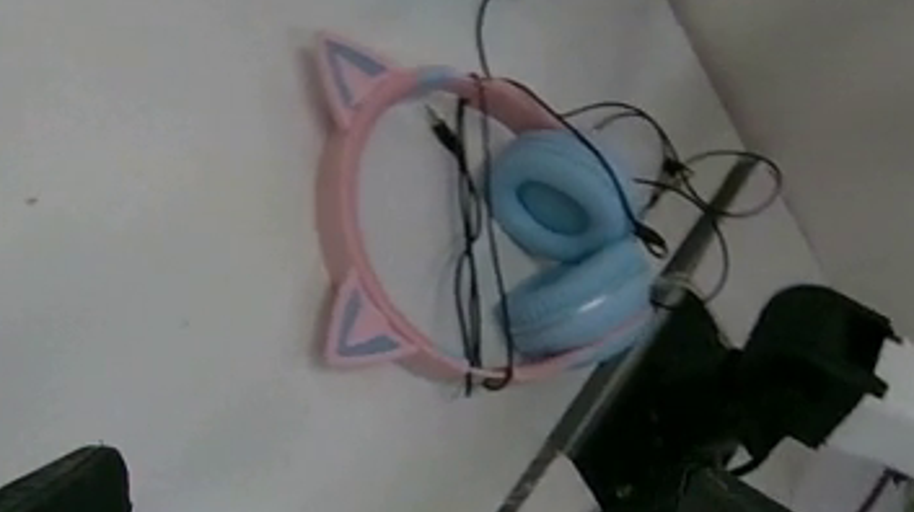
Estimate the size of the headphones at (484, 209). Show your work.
Actual size ≈ 16.8 cm
Edges: (482, 78), (487, 378)
Apparent size = √((487 − 482)² + (378 − 78)²) = 300 px
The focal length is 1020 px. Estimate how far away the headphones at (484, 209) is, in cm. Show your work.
Distance from the camera = focal length × actual size ÷ apparent size = 1020 × 16.8 ÷ 300 = 57.1 cm
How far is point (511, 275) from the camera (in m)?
0.609
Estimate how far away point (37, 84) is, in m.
0.426
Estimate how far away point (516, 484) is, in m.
0.579
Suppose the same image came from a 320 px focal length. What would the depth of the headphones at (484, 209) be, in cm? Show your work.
Distance from the camera = focal length × actual size ÷ apparent size = 320 × 16.8 ÷ 300 = 17.9 cm
